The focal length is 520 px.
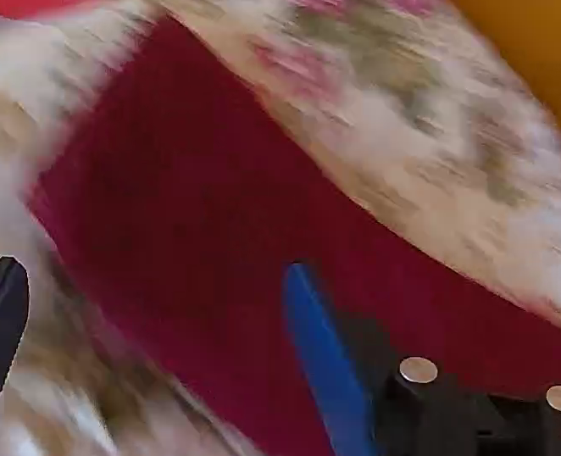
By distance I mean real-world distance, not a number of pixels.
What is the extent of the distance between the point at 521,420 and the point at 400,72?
0.178m

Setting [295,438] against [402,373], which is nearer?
[402,373]

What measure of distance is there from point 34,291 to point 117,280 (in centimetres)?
2.2

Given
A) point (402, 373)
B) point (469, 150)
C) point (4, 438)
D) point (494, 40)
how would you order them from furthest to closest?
point (494, 40) > point (469, 150) > point (4, 438) > point (402, 373)

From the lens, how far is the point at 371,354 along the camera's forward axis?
0.088 metres

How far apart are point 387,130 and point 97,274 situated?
0.132 meters

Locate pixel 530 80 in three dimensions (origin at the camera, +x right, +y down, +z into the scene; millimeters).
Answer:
(262, -134, 477)

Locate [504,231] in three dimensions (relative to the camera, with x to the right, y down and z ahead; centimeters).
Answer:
(10.8, 0.5, 23.5)

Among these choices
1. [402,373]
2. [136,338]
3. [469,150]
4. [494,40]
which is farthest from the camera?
[494,40]

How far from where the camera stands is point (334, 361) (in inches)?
3.57

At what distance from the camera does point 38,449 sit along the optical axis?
10.9 cm

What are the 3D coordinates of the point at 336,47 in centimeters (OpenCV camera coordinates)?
(2.4, -7.1, 20.3)

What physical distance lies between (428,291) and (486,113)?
12.3cm

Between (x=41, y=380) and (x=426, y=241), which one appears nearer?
(x=41, y=380)

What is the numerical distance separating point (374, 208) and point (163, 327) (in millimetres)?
98

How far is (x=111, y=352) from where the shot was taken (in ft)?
0.425

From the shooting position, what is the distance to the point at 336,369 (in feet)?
0.292

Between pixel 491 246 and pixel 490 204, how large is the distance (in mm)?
22

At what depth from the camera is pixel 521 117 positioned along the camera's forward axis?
280 mm

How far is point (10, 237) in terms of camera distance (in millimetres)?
116

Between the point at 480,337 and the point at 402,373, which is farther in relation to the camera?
the point at 480,337

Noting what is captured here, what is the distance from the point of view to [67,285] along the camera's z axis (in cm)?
12.8

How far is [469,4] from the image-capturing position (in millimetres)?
479
